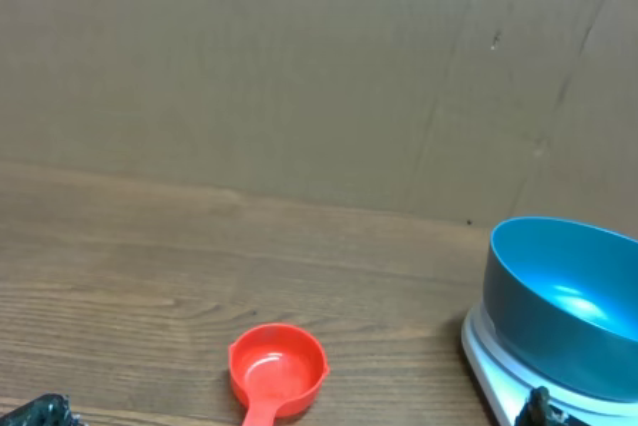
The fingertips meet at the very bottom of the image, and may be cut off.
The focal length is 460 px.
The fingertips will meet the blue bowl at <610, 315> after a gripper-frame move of 26 centimetres to the right, 14 centimetres down and 26 centimetres forward.
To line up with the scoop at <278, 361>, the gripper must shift left.
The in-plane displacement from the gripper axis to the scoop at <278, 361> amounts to 2 centimetres to the left and 14 centimetres down.
